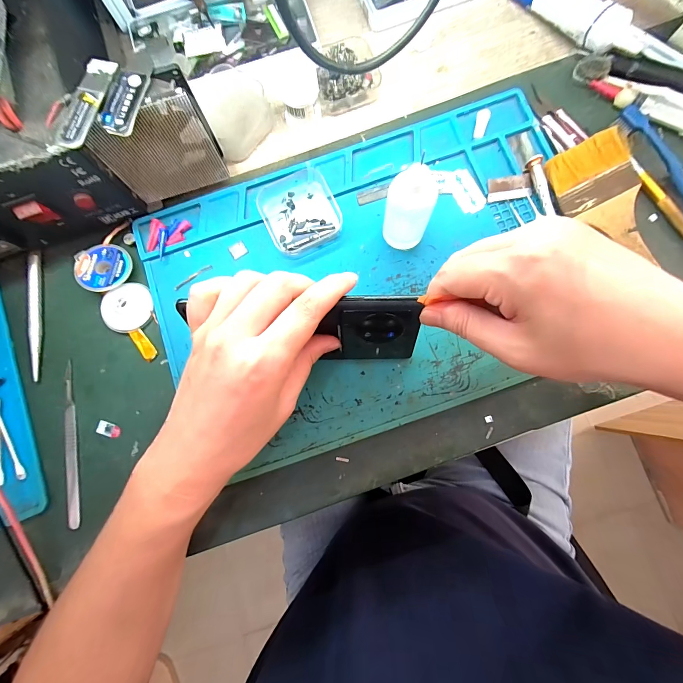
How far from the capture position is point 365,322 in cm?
21.4

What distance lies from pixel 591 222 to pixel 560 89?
0.137m

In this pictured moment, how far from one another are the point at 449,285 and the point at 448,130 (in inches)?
7.92

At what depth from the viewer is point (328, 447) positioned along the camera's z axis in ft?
0.830

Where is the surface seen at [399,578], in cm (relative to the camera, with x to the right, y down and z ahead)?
(5.0, 20.5, 26.9)

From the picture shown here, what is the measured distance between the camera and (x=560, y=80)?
293 millimetres

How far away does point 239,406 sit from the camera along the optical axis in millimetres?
171

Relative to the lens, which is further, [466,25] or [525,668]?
[466,25]

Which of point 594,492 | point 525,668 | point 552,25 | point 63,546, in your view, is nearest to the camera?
point 525,668

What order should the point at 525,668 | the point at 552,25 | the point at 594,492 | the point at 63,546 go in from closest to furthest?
the point at 525,668
the point at 63,546
the point at 552,25
the point at 594,492

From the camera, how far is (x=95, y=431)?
0.264 m

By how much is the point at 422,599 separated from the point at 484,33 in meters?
0.522

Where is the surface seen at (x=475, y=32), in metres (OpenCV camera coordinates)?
(0.133, -0.308, 0.310)

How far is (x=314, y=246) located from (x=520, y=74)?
0.259 meters

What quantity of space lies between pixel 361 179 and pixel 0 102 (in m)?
0.250

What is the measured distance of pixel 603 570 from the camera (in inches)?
37.00

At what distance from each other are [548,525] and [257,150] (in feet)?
1.930

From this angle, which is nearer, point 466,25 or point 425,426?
point 425,426

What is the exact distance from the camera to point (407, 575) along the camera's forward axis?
0.272 metres

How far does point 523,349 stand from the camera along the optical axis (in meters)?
0.158

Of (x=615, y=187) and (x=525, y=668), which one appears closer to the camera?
(x=525, y=668)

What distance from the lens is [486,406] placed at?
0.834ft

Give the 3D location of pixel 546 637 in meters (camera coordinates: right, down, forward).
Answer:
(0.137, 0.198, 0.209)
